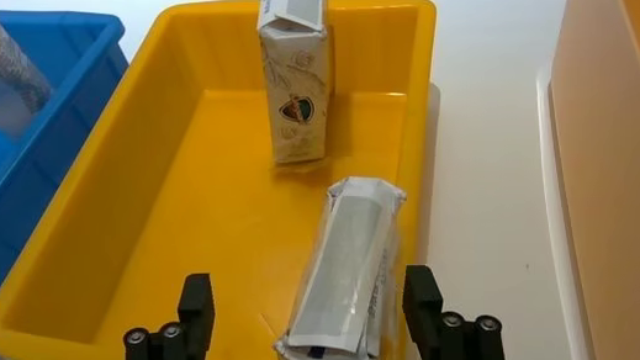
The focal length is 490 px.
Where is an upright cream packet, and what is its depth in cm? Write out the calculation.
Location: (297, 68)
Endpoints: (263, 60), (329, 57)
Apparent size = √((329 − 263)² + (60 − 57)²) = 66 px
Physical size ≈ 3.5 cm
Distance = focal length × physical size / apparent size = 490 × 3.5 / 66 = 26.0 cm
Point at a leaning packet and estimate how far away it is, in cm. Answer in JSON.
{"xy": [349, 252], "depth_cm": 15.9}
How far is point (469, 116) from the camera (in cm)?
32.6
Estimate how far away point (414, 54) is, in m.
0.262
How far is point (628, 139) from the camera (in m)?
0.181
